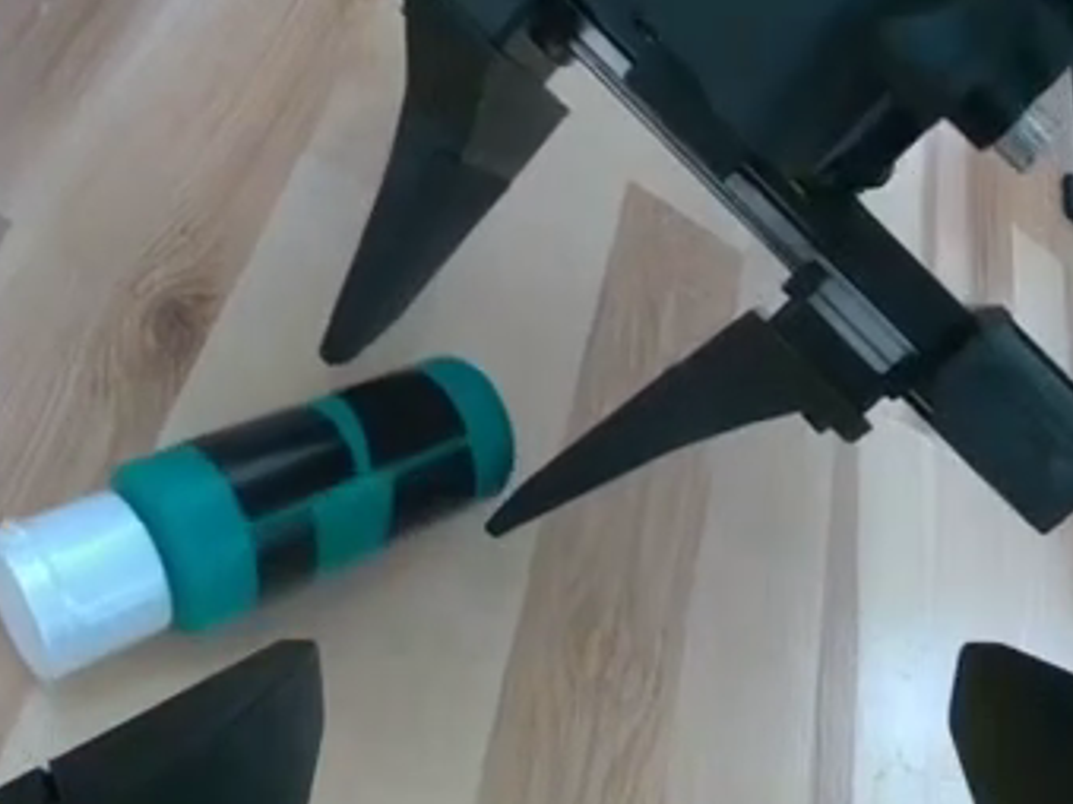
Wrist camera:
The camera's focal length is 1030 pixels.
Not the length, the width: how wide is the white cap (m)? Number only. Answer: 0.026
